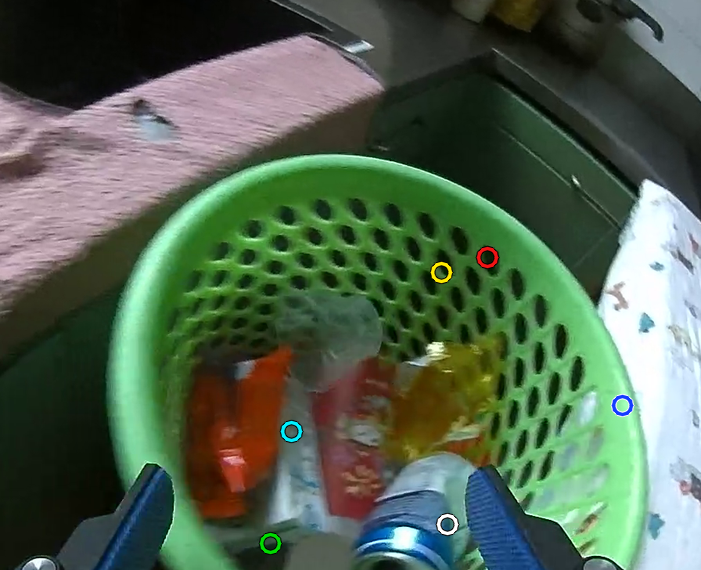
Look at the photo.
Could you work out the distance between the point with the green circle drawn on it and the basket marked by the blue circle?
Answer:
It's about 0.218 m.
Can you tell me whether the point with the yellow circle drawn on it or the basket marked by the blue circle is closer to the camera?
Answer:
The basket marked by the blue circle is the nearer one.
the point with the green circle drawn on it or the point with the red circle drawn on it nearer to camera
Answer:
The point with the green circle drawn on it, I think.
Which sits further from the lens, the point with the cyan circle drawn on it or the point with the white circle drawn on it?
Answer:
Probably the point with the cyan circle drawn on it.
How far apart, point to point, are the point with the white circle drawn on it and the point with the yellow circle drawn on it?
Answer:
Best guess: 0.160 m.
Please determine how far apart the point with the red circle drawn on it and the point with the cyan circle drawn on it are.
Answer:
About 0.164 m, straight-line.
